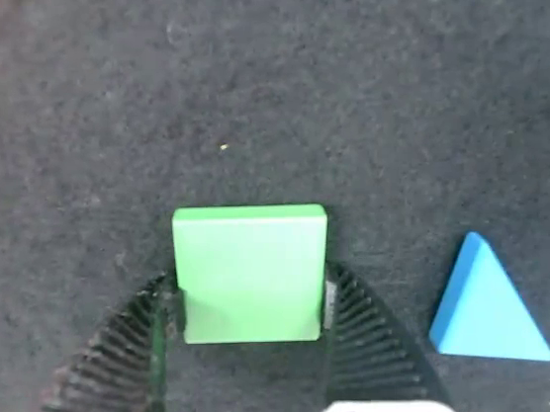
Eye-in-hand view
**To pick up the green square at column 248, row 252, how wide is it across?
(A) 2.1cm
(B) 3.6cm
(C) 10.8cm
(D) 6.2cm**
(B)

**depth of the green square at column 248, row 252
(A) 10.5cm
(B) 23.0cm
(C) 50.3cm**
(A)

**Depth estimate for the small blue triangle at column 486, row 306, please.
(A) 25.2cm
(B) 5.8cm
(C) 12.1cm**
(C)

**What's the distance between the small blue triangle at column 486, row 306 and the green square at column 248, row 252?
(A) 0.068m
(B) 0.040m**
(A)

